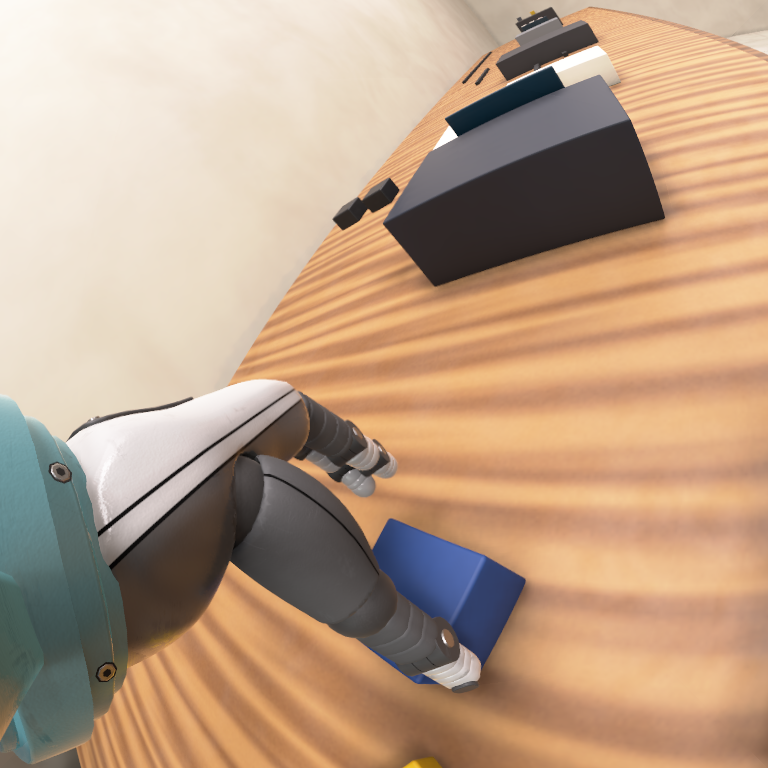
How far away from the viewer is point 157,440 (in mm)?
64

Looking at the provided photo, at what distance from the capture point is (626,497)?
0.518 feet

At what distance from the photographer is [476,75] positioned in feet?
4.81

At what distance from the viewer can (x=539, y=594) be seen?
0.16 metres

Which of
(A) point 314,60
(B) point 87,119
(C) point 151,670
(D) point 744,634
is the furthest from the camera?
(A) point 314,60

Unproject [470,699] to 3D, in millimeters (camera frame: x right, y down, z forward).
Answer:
(41, 151, 141)

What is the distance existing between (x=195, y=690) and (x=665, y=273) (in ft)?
1.67

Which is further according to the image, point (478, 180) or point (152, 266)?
point (152, 266)

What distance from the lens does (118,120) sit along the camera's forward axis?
22.17 inches

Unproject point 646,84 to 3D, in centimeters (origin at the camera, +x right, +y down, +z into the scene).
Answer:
(41.4, -47.2, 38.4)

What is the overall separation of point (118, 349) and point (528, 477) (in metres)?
0.67

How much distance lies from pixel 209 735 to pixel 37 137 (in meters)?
0.97

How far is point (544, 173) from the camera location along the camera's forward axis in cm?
25.2

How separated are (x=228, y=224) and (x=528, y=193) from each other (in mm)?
699

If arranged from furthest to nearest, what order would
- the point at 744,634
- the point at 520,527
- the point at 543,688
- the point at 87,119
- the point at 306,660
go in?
the point at 87,119
the point at 306,660
the point at 520,527
the point at 543,688
the point at 744,634

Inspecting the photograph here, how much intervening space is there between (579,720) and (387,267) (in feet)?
1.69

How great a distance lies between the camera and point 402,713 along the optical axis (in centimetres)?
15.4

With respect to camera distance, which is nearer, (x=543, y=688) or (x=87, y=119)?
(x=543, y=688)

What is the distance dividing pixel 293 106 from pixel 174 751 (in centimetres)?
136.5

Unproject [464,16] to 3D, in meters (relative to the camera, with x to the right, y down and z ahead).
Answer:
(0.773, -3.530, 2.504)

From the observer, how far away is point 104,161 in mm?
550

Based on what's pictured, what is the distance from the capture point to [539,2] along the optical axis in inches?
97.47
